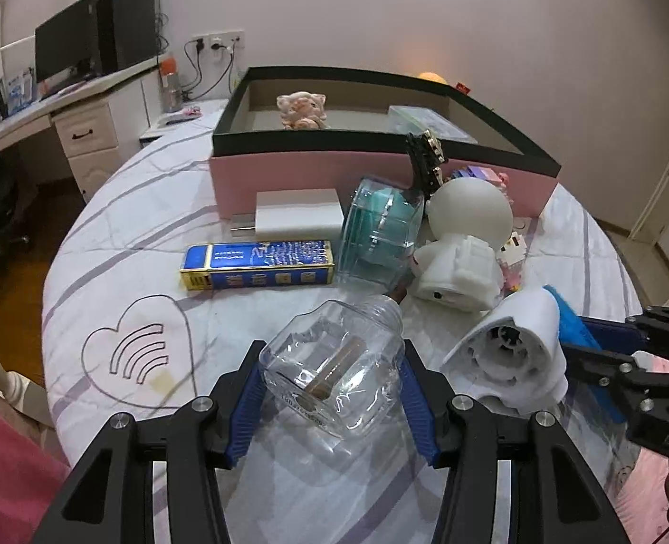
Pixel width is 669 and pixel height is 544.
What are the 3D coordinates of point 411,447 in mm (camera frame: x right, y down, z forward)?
(31, 70, 99)

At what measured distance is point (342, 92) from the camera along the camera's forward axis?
32.6cm

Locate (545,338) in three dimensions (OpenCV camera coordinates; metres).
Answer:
(0.080, 0.025, 0.088)

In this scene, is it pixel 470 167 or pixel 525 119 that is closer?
pixel 470 167

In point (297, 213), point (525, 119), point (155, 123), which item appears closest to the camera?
point (297, 213)

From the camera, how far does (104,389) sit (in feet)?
0.312

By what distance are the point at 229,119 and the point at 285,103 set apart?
6.8 cm

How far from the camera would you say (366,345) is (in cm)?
11.1

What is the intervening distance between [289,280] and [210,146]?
0.612 feet

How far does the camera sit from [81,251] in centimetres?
14.3

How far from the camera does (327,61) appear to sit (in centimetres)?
104.6

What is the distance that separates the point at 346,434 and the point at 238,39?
4.648 ft

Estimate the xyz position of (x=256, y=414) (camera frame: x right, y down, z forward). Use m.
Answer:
(-0.027, 0.050, 0.093)

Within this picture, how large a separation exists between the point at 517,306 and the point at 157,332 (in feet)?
0.529

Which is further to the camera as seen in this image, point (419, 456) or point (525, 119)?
point (525, 119)

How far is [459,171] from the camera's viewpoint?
174 millimetres

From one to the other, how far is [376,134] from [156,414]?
18.2 centimetres

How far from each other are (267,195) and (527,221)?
221mm

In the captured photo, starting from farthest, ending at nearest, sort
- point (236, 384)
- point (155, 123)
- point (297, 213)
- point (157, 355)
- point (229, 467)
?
point (155, 123), point (297, 213), point (157, 355), point (236, 384), point (229, 467)

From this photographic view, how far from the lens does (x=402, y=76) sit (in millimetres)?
322

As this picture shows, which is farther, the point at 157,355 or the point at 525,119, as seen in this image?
the point at 525,119

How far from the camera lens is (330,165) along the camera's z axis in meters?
0.167

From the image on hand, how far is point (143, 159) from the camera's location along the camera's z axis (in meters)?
0.226
